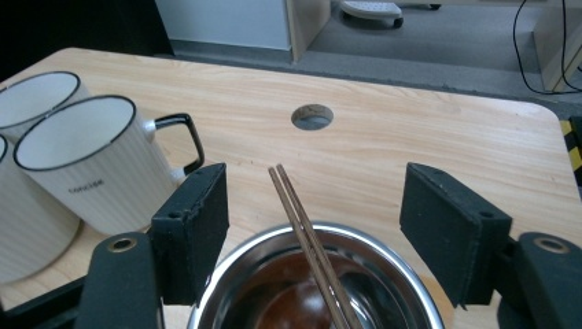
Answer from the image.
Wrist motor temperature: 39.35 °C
How far away from the viewer does the surface at (424,30) sit, in centimetres? 165.7
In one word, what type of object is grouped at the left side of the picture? Mugs
Between the surface at (202,100) and the surface at (291,29), which is at greater depth? surface at (291,29)
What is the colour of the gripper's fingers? The gripper's fingers are black.
delta depth the surface at (516,41) vs the steel bowl at pixel (262,255), in centimetres? 127.6
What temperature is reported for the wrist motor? The reported wrist motor temperature is 39.35 °C.
Which is closer to where the photo was taken from, the surface at (132,176) or the surface at (255,280)? surface at (255,280)
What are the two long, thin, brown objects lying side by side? A pair of chopsticks
